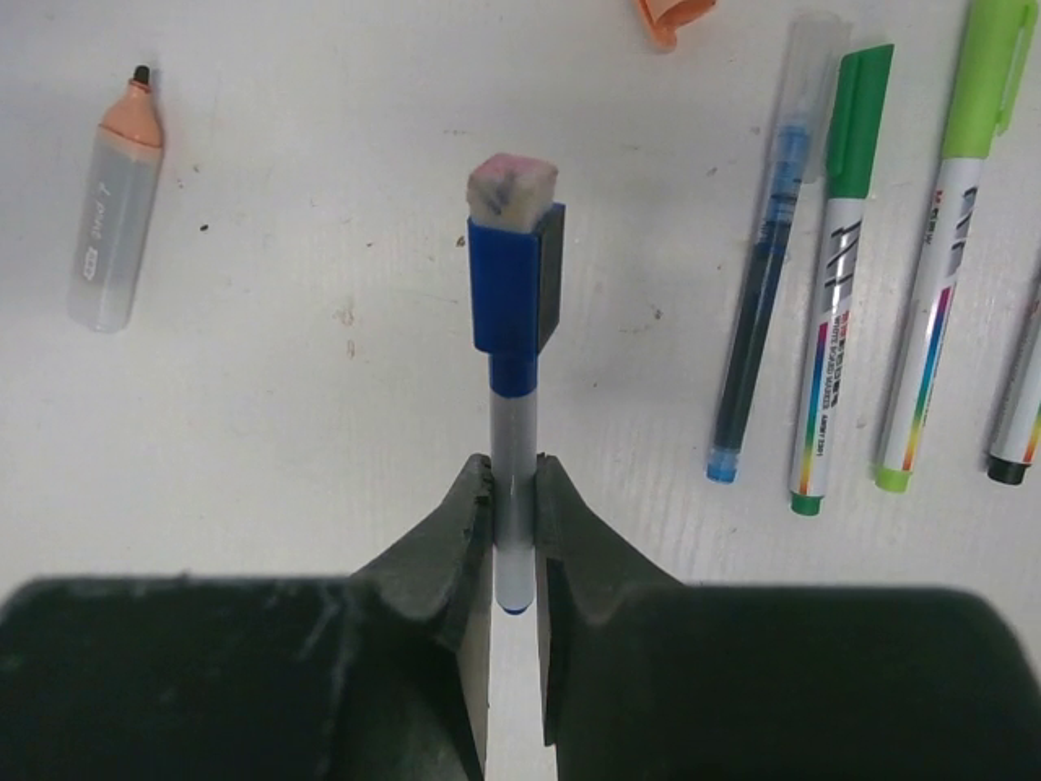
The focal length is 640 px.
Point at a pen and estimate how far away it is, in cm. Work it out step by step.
Pixel: (866, 69)
Endpoints: (797, 512), (868, 49)
Span in pixels = sqrt((868 - 797)^2 + (512 - 49)^2) = 468 px
Physical span: about 13.8 cm
Depth = focal length * physical span / span in pixels = 640 * 13.8 / 468 = 18.9 cm
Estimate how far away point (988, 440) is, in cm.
19.4
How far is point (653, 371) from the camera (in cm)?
21.5
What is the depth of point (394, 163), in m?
0.221
